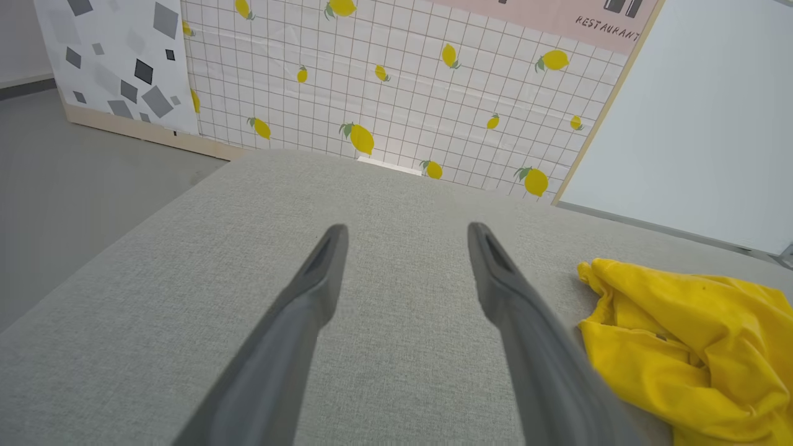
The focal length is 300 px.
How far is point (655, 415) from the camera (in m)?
0.211
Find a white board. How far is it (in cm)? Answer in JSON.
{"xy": [686, 166], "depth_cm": 105.2}
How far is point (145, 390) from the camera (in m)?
0.177
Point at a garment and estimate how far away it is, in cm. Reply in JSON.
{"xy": [686, 333], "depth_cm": 21.8}
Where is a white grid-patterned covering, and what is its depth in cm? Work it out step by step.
Location: (425, 112)
Edge pixels: (187, 47), (593, 121)
Apparent span = √((593 - 187)² + (121 - 47)²) = 413 px
Physical span ≈ 121.0 cm
Depth = focal length · physical span / apparent span = 300 · 121.0 / 413 = 87.9 cm
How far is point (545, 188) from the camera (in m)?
0.986
